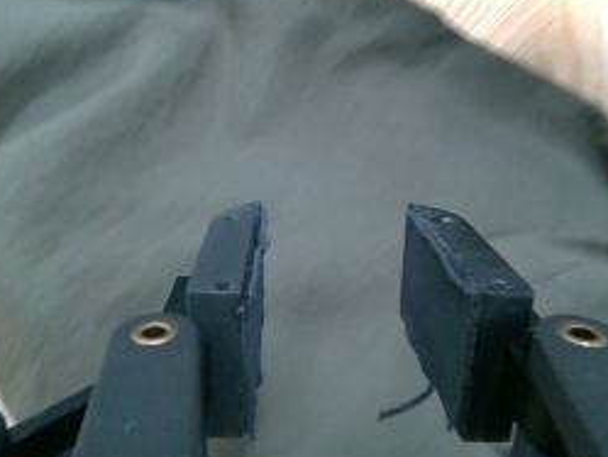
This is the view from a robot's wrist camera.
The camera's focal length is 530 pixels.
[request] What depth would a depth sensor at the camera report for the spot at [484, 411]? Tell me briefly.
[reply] The spot at [484, 411] sits about 8.0 cm away.
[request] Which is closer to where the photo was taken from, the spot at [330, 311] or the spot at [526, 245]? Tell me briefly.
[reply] It's the spot at [330, 311].
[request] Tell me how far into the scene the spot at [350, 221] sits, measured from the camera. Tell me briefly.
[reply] Its depth is about 21.0 cm.
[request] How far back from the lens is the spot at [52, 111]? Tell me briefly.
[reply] The camera is 20.9 cm from the spot at [52, 111].
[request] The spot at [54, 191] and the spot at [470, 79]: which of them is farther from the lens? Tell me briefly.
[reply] The spot at [470, 79] is the farther one.
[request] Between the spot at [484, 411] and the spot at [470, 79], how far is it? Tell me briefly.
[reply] Close to 21.9 cm.
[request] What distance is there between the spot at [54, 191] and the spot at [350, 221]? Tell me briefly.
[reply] It's about 11.1 cm.
